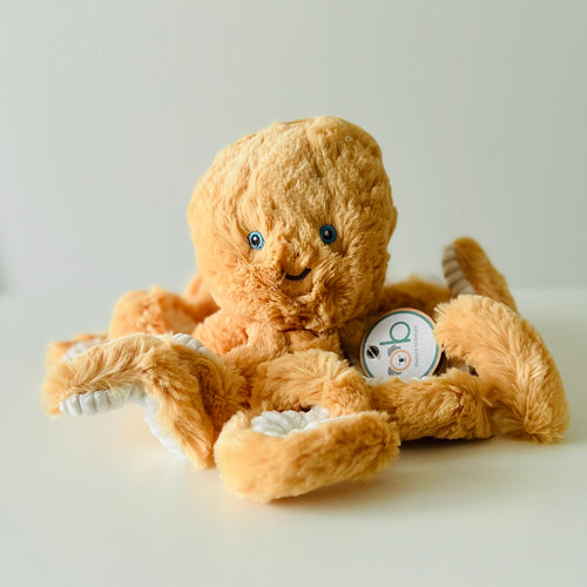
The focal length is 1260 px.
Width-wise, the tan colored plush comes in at 311 mm.
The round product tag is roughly 50 mm across.
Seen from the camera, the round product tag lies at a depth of 814 mm.
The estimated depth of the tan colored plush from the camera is 804 mm.
